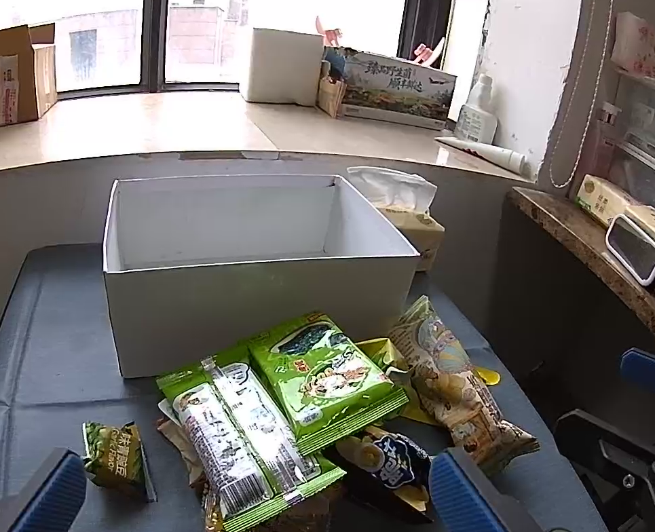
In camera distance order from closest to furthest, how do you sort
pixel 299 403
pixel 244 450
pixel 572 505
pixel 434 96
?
pixel 244 450, pixel 299 403, pixel 572 505, pixel 434 96

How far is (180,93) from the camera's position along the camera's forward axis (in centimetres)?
92.7

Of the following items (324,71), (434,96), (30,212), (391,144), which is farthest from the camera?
(434,96)

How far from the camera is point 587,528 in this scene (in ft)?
0.96

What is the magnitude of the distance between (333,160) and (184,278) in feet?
1.22

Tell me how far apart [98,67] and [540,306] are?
1326mm

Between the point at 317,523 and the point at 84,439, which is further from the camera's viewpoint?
the point at 84,439

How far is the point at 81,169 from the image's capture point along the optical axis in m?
0.48

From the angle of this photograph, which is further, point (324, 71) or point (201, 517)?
point (324, 71)

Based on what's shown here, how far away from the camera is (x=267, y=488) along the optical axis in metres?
0.22

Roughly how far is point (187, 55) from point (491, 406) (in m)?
1.04

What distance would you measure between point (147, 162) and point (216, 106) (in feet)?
1.17

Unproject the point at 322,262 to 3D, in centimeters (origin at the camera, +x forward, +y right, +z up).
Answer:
(35.8, -0.5, 0.3)

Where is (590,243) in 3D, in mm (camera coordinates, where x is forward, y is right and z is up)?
(619, 457, 56)

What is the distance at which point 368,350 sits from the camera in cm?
35.0

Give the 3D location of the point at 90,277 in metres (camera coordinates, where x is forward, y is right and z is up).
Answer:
(0.469, -0.298, -0.007)

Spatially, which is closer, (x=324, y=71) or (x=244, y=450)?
(x=244, y=450)

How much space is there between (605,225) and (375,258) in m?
0.63

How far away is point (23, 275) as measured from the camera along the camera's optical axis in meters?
0.45

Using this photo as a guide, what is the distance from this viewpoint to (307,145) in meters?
0.63

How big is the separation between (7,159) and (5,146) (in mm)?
88

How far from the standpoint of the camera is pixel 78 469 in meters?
0.09

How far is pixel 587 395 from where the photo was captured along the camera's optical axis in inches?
46.65
